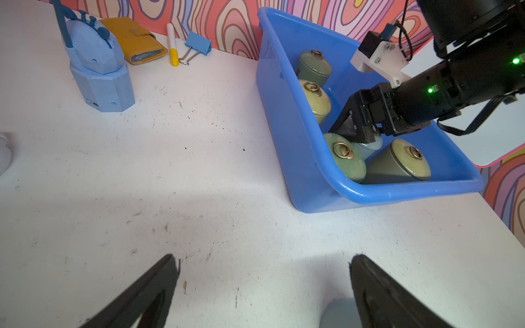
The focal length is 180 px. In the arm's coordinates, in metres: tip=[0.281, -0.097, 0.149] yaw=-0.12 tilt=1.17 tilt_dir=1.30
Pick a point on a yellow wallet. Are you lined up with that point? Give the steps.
Yellow wallet: at (143, 49)
Going straight down, the gripper lands at: (220, 293)
Offset right in the picture ~ -0.195 m
Offset up in the picture ~ 0.337 m
Picture right, in the arm's axes = (cos(yaw), sin(yaw)) = (cos(-0.12), sin(-0.12)) = (0.993, -0.120)
Picture up, in the arm's axes = (-sin(yaw), cos(yaw)) = (0.120, 0.993)
Move = offset right * picture right + offset up * picture up = -0.195 * (0.993, -0.120) + 0.337 * (0.120, 0.993) = (-0.153, 0.358) m
New position = tip + move = (0.281, -0.097) + (-0.153, 0.358) = (0.128, 0.261) m
Distance to move = sqrt((-0.153)**2 + 0.358**2) = 0.389 m
Lined up (within 0.02 m)? 0.389 >= 0.02, so no
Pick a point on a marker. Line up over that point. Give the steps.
Marker: at (174, 56)
Going straight down, the gripper lands at: (220, 293)
Offset right in the picture ~ -0.148 m
Offset up in the picture ~ 0.361 m
Picture right, in the arm's axes = (cos(yaw), sin(yaw)) = (cos(-0.12), sin(-0.12)) = (0.993, -0.120)
Picture up, in the arm's axes = (-sin(yaw), cos(yaw)) = (0.120, 0.993)
Move = offset right * picture right + offset up * picture up = -0.148 * (0.993, -0.120) + 0.361 * (0.120, 0.993) = (-0.104, 0.376) m
New position = tip + move = (0.281, -0.097) + (-0.104, 0.376) = (0.177, 0.279) m
Distance to move = sqrt((-0.104)**2 + 0.376**2) = 0.390 m
Lined up to begin with (within 0.02 m)? 0.390 >= 0.02, so no
